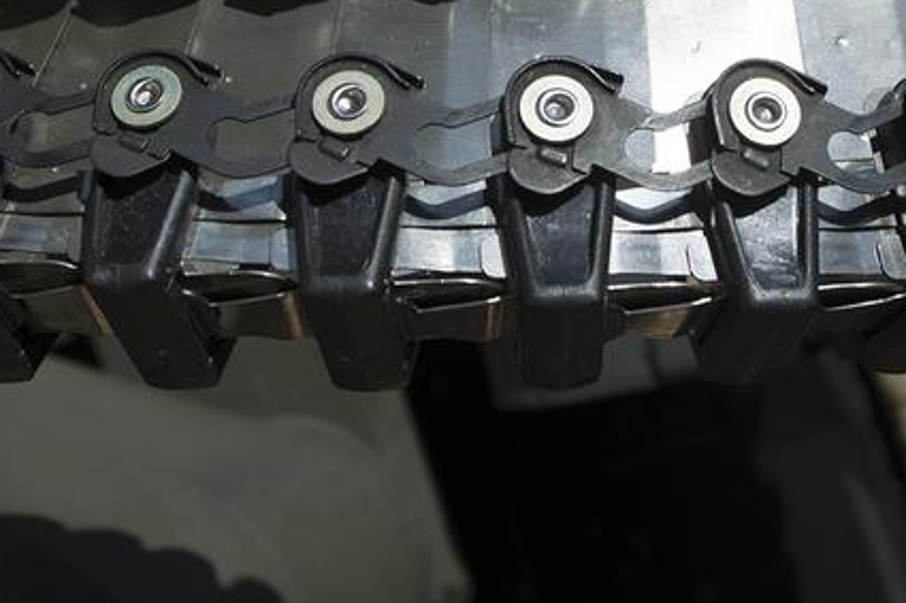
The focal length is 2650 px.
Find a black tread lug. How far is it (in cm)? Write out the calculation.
Location: (150, 278)
Edges: (120, 180), (182, 386)
Size in pixels = sqrt((182 - 120)**2 + (386 - 180)**2) = 215 px
Real size ~ 5.0 cm
Distance = focal length * real size / size in pixels = 2650 * 5.0 / 215 = 61.6 cm
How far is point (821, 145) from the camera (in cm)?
60.9
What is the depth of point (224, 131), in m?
0.628
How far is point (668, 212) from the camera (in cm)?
61.4
